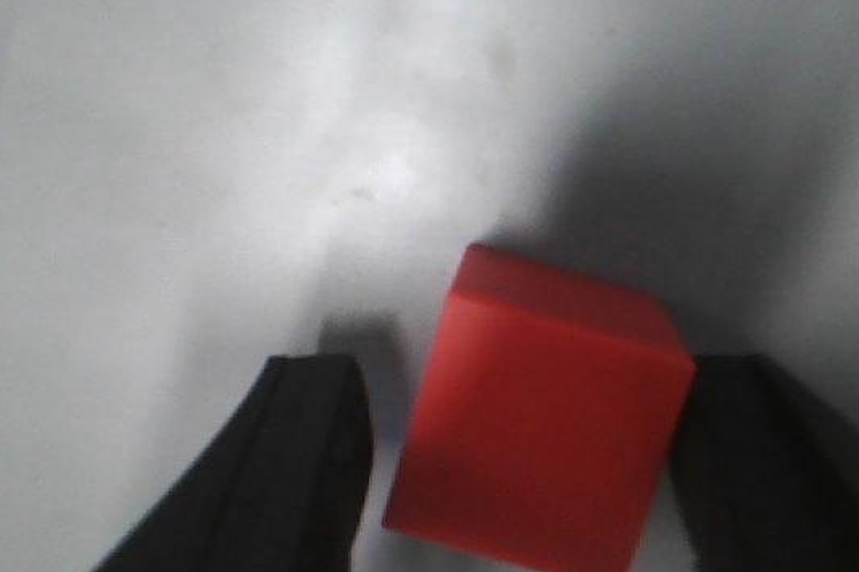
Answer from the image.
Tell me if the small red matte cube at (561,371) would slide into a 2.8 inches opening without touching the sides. yep
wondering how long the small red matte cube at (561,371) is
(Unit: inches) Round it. roughly 2 inches
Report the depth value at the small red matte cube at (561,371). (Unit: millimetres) roughly 106 millimetres
